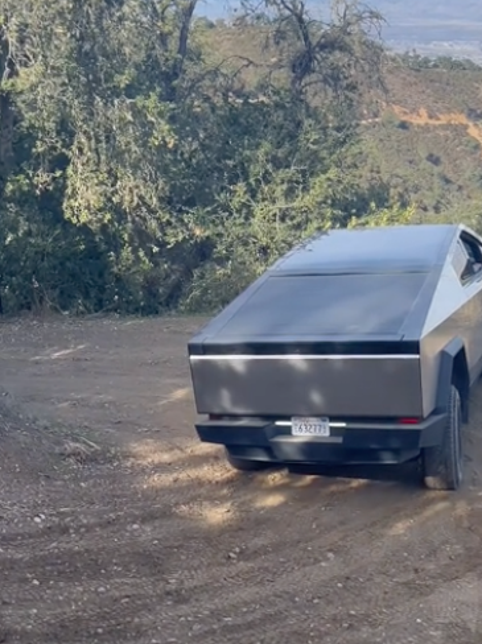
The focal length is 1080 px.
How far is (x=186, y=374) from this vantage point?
31.2 ft

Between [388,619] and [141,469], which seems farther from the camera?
[141,469]

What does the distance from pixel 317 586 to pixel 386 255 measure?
2841 millimetres

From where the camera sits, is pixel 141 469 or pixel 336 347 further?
pixel 141 469

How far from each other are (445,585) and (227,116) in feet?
51.2

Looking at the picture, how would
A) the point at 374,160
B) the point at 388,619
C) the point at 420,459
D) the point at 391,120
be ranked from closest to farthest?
the point at 388,619, the point at 420,459, the point at 374,160, the point at 391,120

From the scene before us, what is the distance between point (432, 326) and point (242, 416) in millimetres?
1229

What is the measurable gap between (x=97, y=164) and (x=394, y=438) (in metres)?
11.7

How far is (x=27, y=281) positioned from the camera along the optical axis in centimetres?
1666

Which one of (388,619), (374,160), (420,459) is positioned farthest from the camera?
(374,160)

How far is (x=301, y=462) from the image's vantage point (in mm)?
6367

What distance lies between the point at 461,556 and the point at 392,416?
0.83 m

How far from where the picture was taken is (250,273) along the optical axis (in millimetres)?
17304

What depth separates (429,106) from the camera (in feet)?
188

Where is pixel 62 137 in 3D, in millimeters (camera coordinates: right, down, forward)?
(-2864, -2959, 17140)

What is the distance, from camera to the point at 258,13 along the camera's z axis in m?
21.6

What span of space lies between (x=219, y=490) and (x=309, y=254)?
2.10m

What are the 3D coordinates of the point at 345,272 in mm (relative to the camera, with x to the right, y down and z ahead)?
(706, -336, 7304)

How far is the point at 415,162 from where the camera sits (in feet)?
158

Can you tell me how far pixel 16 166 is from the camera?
17235mm

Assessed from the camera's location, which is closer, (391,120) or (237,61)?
(237,61)

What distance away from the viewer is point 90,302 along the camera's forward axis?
16966 millimetres

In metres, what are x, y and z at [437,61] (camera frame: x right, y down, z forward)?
(11.57, -15.33, 63.02)
